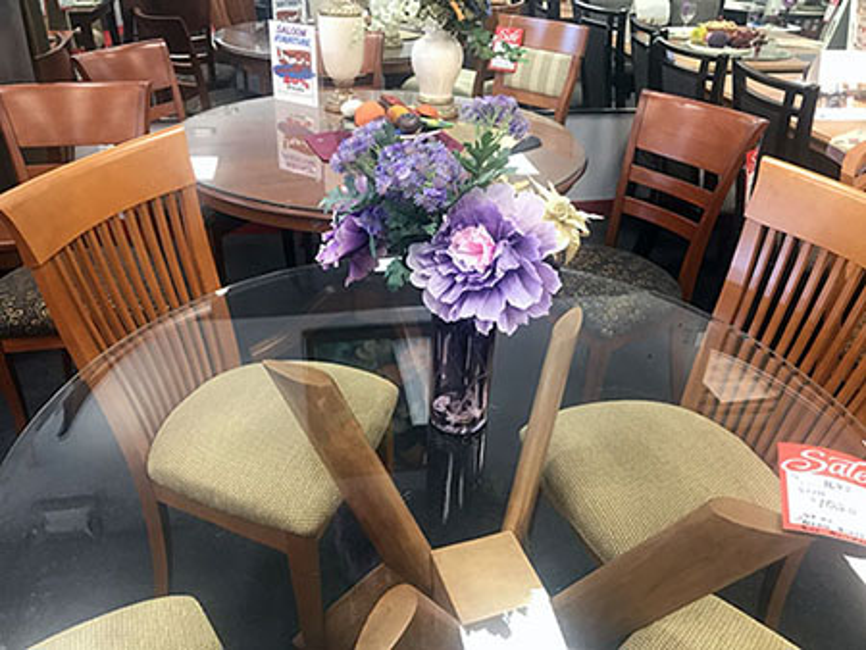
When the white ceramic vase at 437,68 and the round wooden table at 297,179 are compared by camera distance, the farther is the white ceramic vase.
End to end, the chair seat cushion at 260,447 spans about 0.5 metres.
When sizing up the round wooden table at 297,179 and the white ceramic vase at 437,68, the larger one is the round wooden table.
